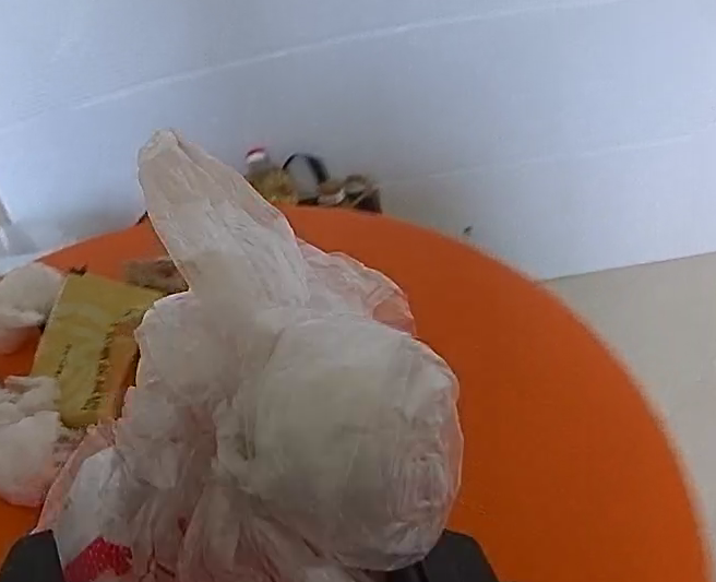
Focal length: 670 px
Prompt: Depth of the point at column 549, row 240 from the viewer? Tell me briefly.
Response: The depth is 4.6 feet.

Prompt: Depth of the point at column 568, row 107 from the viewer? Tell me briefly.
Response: The depth is 4.0 feet.

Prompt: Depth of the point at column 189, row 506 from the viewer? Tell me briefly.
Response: The depth is 0.3 feet.

